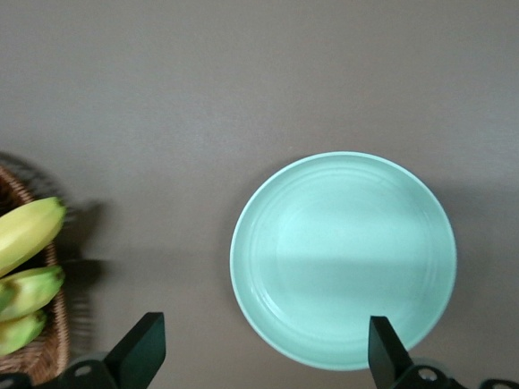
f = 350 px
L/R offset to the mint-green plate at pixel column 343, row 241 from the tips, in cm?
6.1cm right.
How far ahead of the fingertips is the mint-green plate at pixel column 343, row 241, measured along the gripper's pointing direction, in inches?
Approx. 6.4in.
